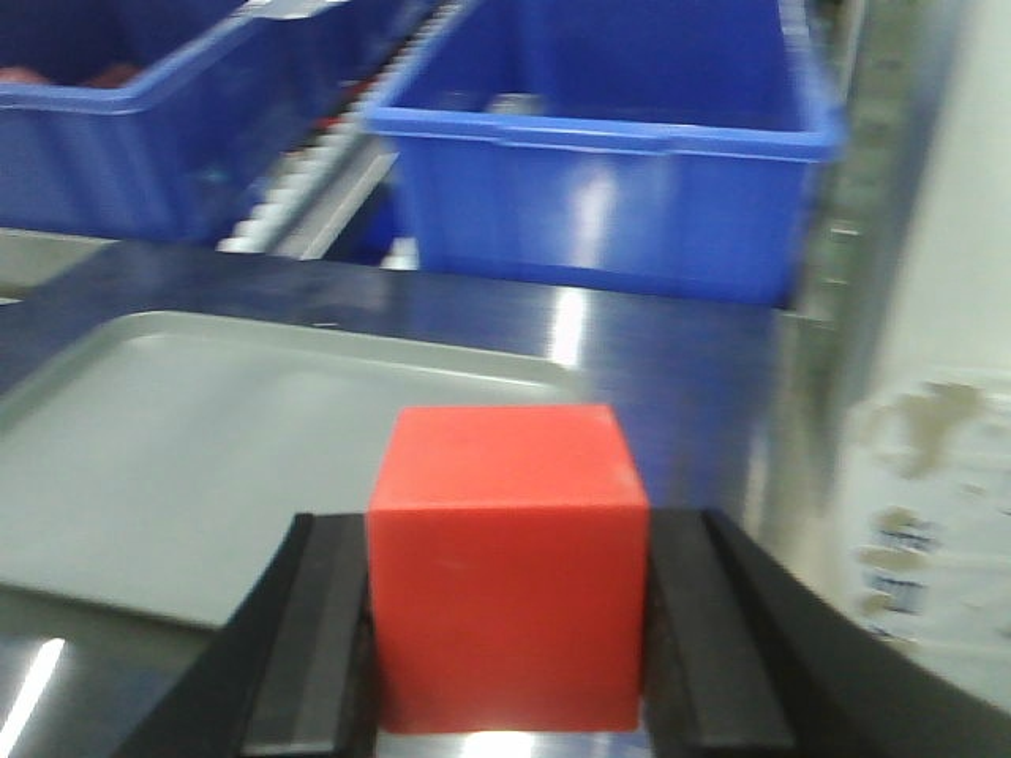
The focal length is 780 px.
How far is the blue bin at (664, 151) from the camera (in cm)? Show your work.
Real size ≈ 31.2 cm
Endpoints: (400, 151), (836, 151)
Size in the image = 836 - 400 = 436 px
Distance = focal length * real size / size in the image = 780 * 31.2 / 436 = 55.8 cm
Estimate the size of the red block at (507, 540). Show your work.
Real size ≈ 4.4 cm
Endpoints: (506, 408), (509, 729)
Size in the image = sqrt((509 - 506)^2 + (729 - 408)^2) = 321 px
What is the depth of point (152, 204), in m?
0.702
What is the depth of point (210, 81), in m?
0.768
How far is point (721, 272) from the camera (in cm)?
61.8
